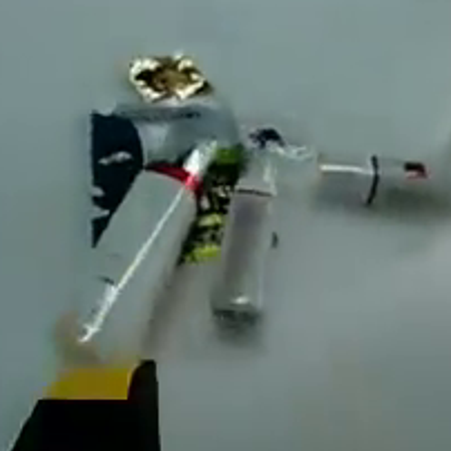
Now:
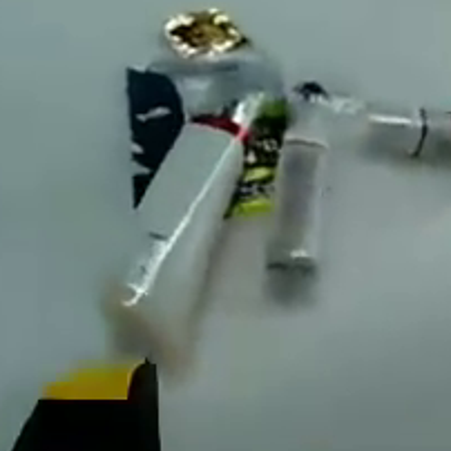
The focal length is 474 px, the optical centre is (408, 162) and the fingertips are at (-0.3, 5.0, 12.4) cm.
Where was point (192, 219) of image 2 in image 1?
[141, 265]
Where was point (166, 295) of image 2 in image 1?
[116, 336]
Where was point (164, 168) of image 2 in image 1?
[119, 213]
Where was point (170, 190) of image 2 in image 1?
[123, 236]
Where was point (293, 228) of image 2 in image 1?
[238, 277]
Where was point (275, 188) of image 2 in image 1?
[224, 236]
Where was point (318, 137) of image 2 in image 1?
[268, 186]
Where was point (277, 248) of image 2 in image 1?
[222, 296]
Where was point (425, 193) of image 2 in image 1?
[376, 241]
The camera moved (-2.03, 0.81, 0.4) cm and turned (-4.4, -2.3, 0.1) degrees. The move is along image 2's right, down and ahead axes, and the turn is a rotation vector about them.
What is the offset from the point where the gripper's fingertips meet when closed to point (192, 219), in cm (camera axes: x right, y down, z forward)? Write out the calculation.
Match in image 1: (141, 265)
Lens distortion: too large to triangulate
Estimated depth ≈ 20.6 cm
Right of the camera ≈ -10.2 cm
Down from the camera ≈ 2.7 cm
From the fingertips = (right, down, depth) - fingertips = (-10.2, 2.7, 20.6) - (-0.3, 5.0, 12.4) = (-9.9, -2.3, 8.2) cm
Would closing now pinch that exact spot? no
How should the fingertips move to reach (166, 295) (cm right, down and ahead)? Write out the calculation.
Match in image 1: (116, 336)
Lens distortion: too large to triangulate
Estimated depth ≈ 17.9 cm
Right of the camera ≈ -10.4 cm
Down from the camera ≈ 5.7 cm
From the fingertips = (right, down, depth) - fingertips = (-10.4, 5.7, 17.9) - (-0.3, 5.0, 12.4) = (-10.1, 0.7, 5.5) cm
Would closing now pinch that exact spot? no
